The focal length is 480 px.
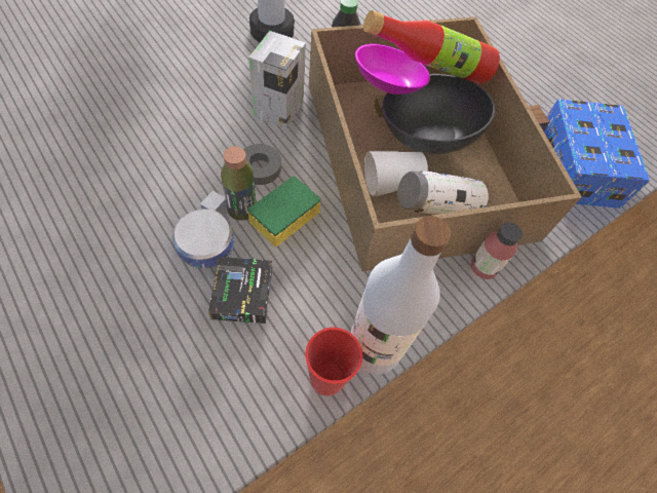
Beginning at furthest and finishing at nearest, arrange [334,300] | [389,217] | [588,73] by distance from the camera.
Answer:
[588,73] > [389,217] > [334,300]

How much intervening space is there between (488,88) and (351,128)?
248 millimetres

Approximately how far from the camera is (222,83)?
2.919 ft

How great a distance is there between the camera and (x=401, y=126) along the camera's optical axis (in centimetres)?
81.6

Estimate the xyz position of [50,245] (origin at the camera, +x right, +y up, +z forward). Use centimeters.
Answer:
(-40.4, 0.1, 69.7)

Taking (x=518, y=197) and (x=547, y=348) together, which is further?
(x=547, y=348)

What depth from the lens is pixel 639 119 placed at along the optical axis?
3.044 feet

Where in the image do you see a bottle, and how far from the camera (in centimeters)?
[400,298], 46.1 centimeters

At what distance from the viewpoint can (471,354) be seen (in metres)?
1.456

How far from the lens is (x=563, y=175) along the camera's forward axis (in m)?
0.684

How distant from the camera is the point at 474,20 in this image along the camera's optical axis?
2.783 feet

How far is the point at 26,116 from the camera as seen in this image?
2.672ft

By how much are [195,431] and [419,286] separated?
341mm

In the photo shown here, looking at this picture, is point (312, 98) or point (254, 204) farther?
point (312, 98)

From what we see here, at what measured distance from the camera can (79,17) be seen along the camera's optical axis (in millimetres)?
951

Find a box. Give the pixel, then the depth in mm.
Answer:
(597, 151), 769 mm

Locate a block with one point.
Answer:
[214, 202]

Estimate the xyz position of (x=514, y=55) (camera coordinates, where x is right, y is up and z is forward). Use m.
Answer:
(0.387, 0.396, 0.996)

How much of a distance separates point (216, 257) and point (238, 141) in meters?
0.244

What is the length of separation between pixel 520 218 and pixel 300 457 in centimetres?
91.7
